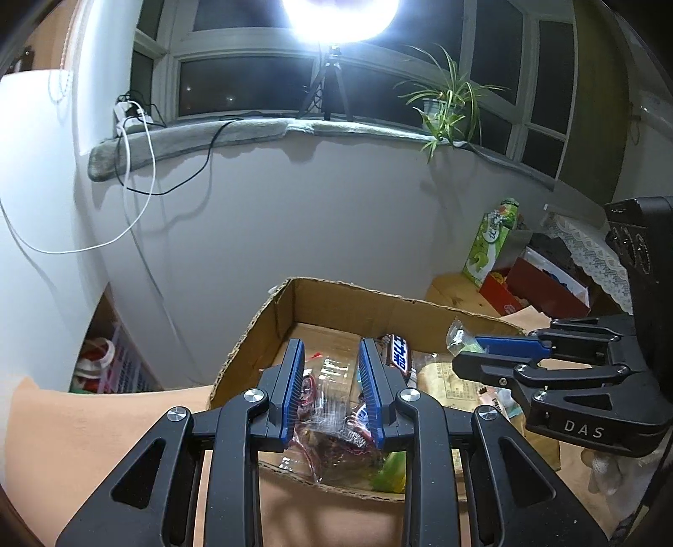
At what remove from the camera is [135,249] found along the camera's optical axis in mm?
457

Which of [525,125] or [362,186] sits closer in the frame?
[362,186]

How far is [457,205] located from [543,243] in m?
0.51

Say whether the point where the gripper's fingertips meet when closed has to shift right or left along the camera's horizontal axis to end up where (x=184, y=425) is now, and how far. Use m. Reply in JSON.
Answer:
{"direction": "left", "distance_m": 0.044}

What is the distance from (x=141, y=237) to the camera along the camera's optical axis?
45.1 centimetres

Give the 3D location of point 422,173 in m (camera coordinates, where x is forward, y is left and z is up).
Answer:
(0.584, -0.227, 0.266)

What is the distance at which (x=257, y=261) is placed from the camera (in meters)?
0.58

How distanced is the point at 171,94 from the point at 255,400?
51.37 inches

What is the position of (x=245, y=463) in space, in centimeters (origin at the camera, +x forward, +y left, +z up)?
(5.0, 2.2, -4.6)

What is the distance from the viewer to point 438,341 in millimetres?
250

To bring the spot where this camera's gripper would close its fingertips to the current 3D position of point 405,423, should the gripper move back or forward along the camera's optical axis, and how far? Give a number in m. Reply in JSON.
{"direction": "back", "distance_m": 0.061}

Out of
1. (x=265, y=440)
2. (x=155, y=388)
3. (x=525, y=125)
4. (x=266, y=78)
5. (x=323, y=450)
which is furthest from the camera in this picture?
(x=525, y=125)

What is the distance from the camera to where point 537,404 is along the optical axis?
0.07 metres

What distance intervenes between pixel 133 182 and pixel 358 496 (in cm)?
57.9

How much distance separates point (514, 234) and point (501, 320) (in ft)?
2.14

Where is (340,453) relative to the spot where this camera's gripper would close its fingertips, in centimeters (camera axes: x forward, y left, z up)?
(0.3, -0.6, -7.2)

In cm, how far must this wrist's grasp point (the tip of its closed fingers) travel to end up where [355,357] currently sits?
12.6

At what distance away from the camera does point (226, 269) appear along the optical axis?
1.869ft

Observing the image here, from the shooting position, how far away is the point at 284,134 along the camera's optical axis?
428 millimetres

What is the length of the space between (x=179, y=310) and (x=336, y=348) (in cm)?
52.4

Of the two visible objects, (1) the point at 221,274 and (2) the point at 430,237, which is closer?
(1) the point at 221,274

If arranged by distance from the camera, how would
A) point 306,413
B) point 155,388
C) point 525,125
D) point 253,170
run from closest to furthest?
point 306,413, point 253,170, point 155,388, point 525,125

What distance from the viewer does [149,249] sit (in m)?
0.47

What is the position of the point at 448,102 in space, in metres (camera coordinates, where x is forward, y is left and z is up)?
(0.454, -0.270, 0.415)

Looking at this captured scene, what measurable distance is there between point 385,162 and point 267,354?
49.4 centimetres

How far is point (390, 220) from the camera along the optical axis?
0.64 m

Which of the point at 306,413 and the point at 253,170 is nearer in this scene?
the point at 306,413
